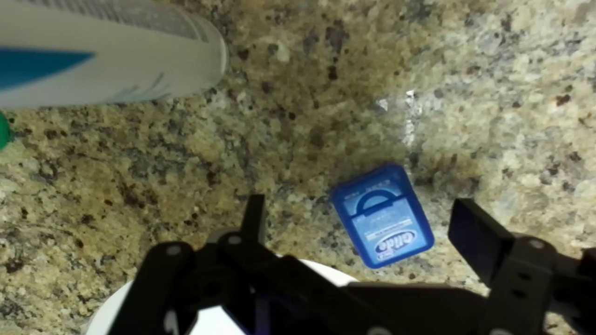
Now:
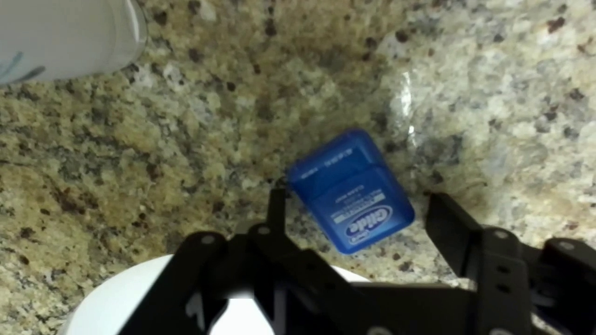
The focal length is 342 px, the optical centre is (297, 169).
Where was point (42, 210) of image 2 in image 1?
[106, 201]
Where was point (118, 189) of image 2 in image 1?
[178, 190]
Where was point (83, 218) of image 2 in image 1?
[141, 212]
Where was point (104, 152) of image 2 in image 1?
[172, 157]
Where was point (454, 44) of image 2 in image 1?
[480, 105]
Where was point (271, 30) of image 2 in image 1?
[333, 75]
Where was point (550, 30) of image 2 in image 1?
[558, 104]
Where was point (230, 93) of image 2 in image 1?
[290, 121]
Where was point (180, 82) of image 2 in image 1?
[250, 107]
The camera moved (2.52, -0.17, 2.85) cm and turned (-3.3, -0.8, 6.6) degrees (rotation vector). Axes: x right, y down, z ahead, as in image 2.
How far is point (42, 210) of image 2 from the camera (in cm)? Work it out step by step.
In image 1: (106, 201)
Lens distortion: small
Without the rotation = (106, 201) rotated by (3.3, 0.8, -6.6) degrees = (117, 202)
Parallax in x = 117 − 42 = 75 px
Pixels from centre = 117 − 297 = -180 px
Depth = (focal length × move right − pixels from centre × move ahead) / parallax = (342 × 2.52 − (-180) × 2.85) / 75 = (861.84 − (-513)) / 75 = 1374.84 / 75 = 18.3 cm
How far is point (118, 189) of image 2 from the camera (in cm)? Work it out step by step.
In image 1: (178, 190)
Lens distortion: small
Without the rotation = (178, 190) rotated by (3.3, 0.8, -6.6) degrees = (186, 183)
Parallax in x = 186 − 118 = 68 px
Pixels from centre = 186 − 297 = -111 px
Depth = (focal length × move right − pixels from centre × move ahead) / parallax = (342 × 2.52 − (-111) × 2.85) / 68 = (861.84 − (-316.35)) / 68 = 1178.19 / 68 = 17.3 cm
